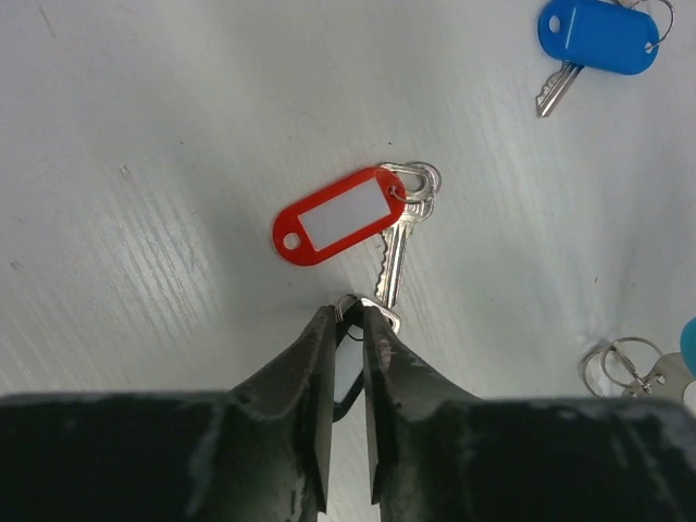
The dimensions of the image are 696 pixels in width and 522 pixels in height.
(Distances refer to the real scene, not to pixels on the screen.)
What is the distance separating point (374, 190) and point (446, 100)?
0.136ft

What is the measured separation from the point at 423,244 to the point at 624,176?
9.2 cm

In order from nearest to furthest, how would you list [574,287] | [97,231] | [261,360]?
[97,231] < [261,360] < [574,287]

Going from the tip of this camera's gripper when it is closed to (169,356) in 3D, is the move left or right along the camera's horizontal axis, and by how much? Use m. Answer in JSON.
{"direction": "left", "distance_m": 0.061}

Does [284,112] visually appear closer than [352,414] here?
Yes

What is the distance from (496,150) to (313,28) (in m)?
0.077

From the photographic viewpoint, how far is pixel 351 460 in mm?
169

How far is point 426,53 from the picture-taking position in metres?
0.144

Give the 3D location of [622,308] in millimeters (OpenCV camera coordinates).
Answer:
(119, 21, 187)

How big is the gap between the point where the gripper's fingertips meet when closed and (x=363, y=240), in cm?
2.7

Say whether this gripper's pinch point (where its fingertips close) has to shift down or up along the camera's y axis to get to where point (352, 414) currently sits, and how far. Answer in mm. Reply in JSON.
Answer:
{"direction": "down", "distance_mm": 41}

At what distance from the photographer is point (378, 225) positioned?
0.148 meters

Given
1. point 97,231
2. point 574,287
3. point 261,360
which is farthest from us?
point 574,287

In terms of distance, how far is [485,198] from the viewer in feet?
0.525

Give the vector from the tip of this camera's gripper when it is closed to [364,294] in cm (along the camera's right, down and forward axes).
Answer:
(0.6, -0.7, 0.7)

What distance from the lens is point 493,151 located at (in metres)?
0.157

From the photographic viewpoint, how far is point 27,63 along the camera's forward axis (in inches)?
4.64

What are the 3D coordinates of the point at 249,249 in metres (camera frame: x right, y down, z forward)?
(-0.035, -0.004, 0.143)

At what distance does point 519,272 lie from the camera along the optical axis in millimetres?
170

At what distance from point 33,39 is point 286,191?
0.266 ft

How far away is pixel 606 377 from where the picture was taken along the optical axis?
7.60 inches

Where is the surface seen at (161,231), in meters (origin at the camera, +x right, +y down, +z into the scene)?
(-0.062, -0.009, 0.135)

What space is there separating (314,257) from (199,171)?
4.6cm

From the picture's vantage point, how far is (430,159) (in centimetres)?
15.2

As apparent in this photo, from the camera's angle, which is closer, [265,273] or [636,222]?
[265,273]

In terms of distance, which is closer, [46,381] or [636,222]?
[46,381]
